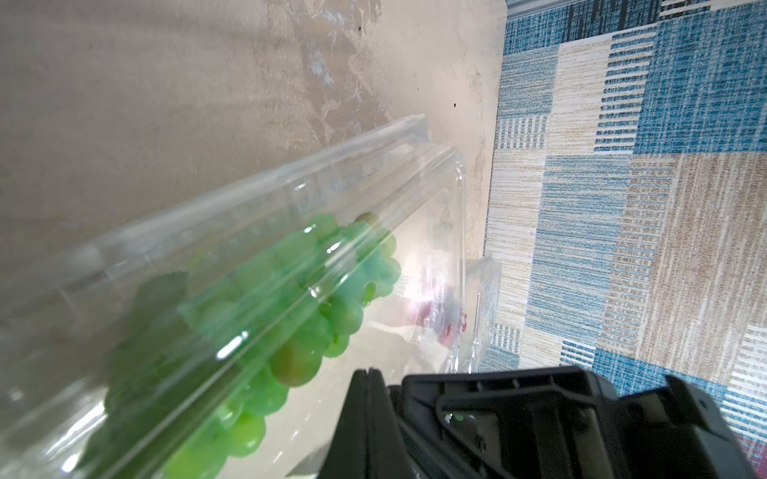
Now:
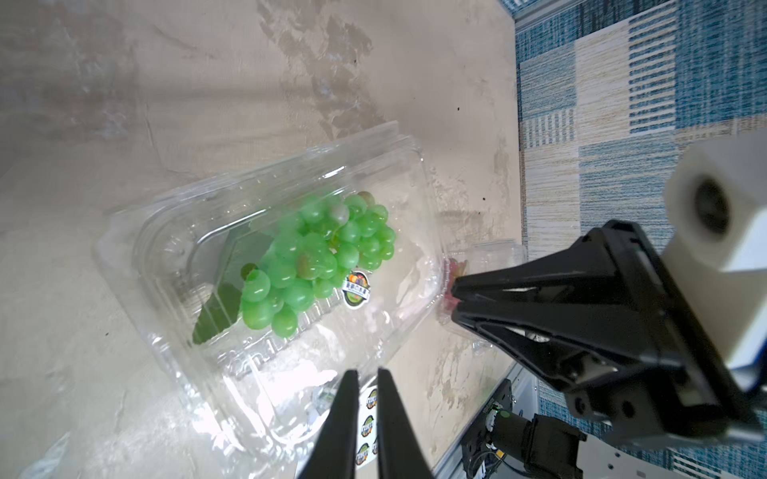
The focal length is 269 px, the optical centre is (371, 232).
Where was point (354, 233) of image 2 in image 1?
moved
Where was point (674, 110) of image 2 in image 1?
[634, 136]
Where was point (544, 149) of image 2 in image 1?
[514, 152]
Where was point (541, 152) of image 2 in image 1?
[511, 155]
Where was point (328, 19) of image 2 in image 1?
out of view
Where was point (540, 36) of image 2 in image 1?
[526, 31]
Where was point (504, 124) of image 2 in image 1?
[486, 124]
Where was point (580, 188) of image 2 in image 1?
[541, 196]
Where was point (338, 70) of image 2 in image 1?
[337, 39]
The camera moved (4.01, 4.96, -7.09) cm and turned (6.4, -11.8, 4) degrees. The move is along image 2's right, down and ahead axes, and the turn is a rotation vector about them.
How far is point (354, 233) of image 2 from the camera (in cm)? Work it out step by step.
Match in image 1: it moved, so can't triangulate
Depth by eye: about 20.1 cm
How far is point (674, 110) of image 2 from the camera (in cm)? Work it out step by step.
Match in image 1: (634, 136)
Lens distortion: small, but non-square pixels can throw off triangulation
Depth by eye: about 49.6 cm
